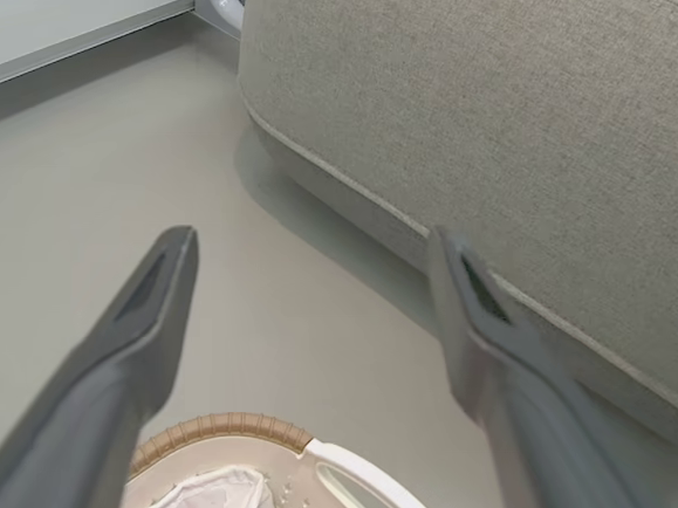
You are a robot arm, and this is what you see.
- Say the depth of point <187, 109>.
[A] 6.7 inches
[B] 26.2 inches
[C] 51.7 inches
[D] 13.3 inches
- B
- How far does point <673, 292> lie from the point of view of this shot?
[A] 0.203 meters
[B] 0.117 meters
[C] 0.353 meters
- C
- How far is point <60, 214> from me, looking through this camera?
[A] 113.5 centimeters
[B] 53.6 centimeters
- B
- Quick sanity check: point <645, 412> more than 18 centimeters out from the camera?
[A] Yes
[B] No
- A
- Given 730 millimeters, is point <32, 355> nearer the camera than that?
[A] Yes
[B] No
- A
